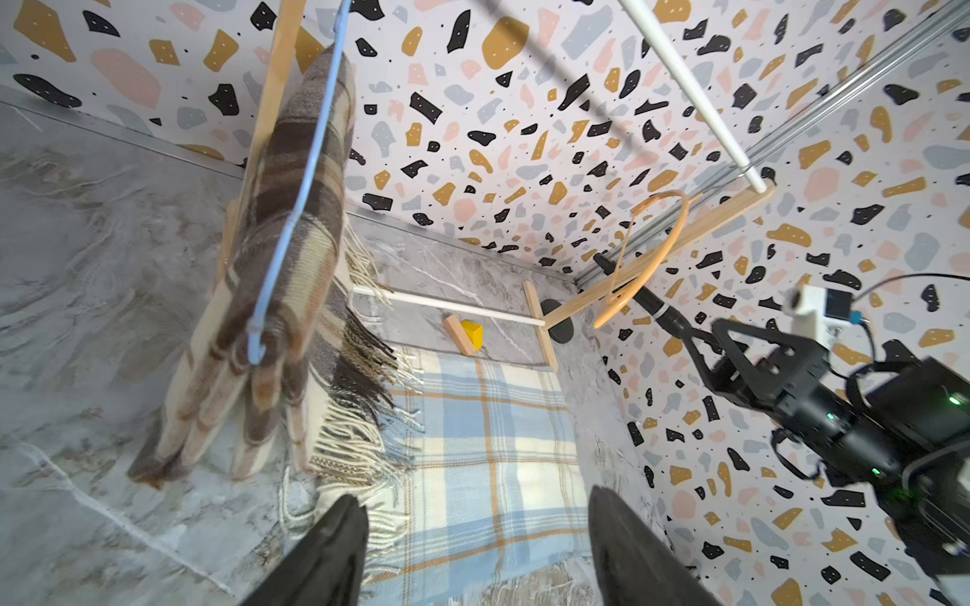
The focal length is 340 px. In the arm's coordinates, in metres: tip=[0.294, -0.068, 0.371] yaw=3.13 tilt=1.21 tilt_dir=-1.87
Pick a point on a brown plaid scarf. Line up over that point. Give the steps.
Brown plaid scarf: at (325, 369)
Where the gripper would land: (255, 564)
Gap right in the picture ≈ 0.000 m
Gap up in the picture ≈ 0.166 m
Picture right, in the arm's axes = (cos(yaw), sin(yaw)) = (cos(3.13), sin(3.13)) = (-1.000, 0.012)
Picture up, in the arm's axes = (-sin(yaw), cos(yaw)) = (-0.012, -1.000)
Move = gap right × picture right + gap up × picture up = 0.000 × (-1.000, 0.012) + 0.166 × (-0.012, -1.000) = (-0.002, -0.166) m
Goal = tip + move = (0.294, -0.068) + (-0.002, -0.166) = (0.292, -0.234) m
Length of the move = √((-0.002)² + (-0.166)²) = 0.166 m
Lined up before the move (within 0.02 m)? 0.166 ≥ 0.02, so no
